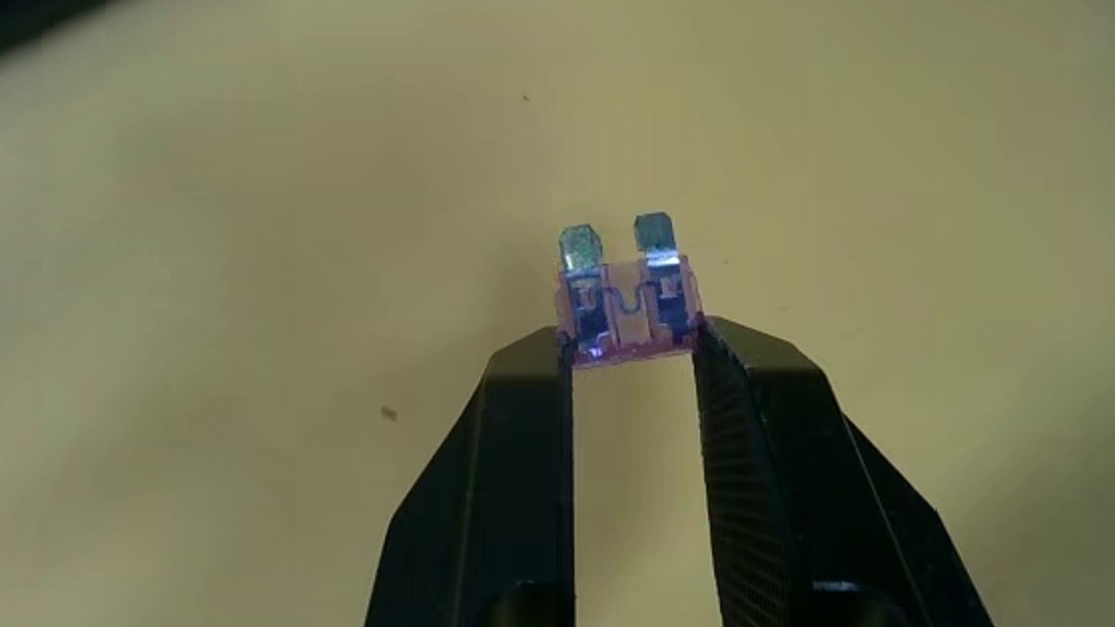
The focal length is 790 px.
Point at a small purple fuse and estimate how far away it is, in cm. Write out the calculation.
Location: (625, 308)
Opposite edges: (557, 301), (693, 278)
Apparent size = sqrt((693 - 557)**2 + (301 - 278)**2) = 138 px
True size ~ 1.8 cm
Distance = focal length * true size / apparent size = 790 * 1.8 / 138 = 10.3 cm
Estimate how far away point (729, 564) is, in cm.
7.9
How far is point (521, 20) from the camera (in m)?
0.143
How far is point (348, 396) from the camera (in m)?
0.123
